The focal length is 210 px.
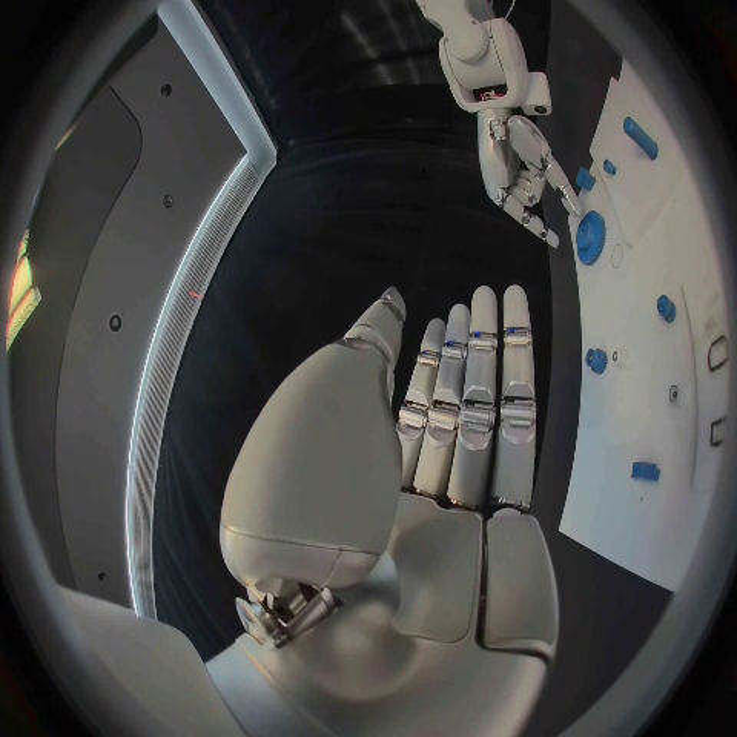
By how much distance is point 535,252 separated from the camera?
57.3cm

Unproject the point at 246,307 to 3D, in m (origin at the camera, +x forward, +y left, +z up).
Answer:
(0.833, 0.562, 0.220)

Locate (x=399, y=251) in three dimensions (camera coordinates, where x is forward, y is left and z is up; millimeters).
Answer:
(698, -102, 335)

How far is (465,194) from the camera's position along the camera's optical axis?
0.693m

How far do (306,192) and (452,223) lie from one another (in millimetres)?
749

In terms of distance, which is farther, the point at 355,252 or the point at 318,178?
the point at 318,178

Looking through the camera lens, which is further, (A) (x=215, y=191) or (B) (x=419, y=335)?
(A) (x=215, y=191)

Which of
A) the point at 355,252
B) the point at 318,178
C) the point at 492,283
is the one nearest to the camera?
the point at 492,283

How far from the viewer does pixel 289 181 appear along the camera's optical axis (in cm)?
99.5

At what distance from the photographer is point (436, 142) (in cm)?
80.5

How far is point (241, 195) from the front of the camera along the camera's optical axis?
40.20 inches

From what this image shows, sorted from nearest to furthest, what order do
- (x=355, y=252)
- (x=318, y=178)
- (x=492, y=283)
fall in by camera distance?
(x=492, y=283) → (x=355, y=252) → (x=318, y=178)

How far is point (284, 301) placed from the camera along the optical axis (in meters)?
0.778

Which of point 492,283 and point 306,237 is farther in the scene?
point 306,237

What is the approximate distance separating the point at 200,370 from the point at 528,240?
1.497 m

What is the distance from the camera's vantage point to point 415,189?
0.753 m

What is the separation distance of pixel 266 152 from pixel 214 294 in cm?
88.6

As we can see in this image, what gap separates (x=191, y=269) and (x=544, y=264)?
1.666 m

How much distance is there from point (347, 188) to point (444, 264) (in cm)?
57.3

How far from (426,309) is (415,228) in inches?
11.20

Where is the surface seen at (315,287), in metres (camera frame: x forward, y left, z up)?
(0.754, 0.210, 0.245)

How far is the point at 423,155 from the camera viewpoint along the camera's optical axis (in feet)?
2.611

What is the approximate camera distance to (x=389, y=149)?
85.6 cm
